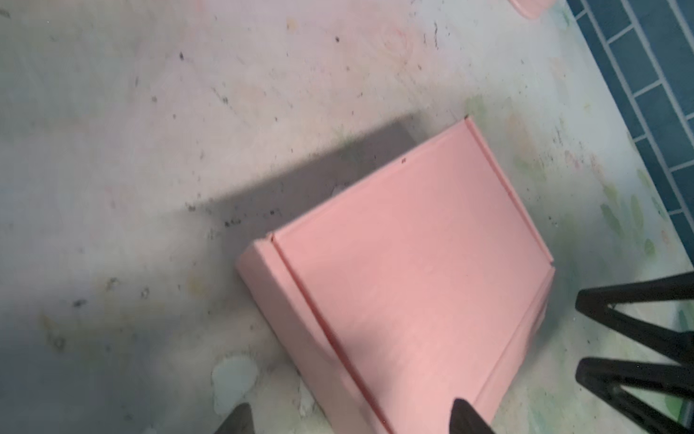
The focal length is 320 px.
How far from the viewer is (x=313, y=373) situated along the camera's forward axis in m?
0.126

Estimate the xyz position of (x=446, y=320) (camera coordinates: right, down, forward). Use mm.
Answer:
(44, 43, 140)

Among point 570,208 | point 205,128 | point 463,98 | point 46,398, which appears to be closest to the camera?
point 46,398

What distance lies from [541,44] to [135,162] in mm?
470

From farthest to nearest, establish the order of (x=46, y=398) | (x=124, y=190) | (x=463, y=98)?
1. (x=463, y=98)
2. (x=124, y=190)
3. (x=46, y=398)

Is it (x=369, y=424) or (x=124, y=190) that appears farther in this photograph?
(x=124, y=190)

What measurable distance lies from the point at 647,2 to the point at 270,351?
0.711 metres

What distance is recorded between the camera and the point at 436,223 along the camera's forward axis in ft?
0.512

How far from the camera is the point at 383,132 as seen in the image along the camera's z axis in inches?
8.57

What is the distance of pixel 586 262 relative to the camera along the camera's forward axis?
30.9 centimetres

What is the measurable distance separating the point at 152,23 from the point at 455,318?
0.641 feet

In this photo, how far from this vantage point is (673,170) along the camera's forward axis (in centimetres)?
51.6

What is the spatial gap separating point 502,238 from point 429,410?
10.1 centimetres

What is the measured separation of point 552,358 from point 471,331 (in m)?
0.145

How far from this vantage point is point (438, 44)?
0.286 metres

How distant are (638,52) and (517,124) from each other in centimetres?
39.4

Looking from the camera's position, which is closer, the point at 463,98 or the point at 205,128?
the point at 205,128

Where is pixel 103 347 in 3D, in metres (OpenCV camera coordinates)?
(-0.087, 0.044, 0.114)

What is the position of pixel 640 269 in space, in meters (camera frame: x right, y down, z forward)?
(0.349, 0.058, 0.372)

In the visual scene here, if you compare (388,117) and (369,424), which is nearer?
(369,424)

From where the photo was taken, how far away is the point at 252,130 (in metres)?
0.169

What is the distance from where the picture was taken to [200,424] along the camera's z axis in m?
0.120

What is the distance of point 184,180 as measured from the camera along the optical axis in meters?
0.145
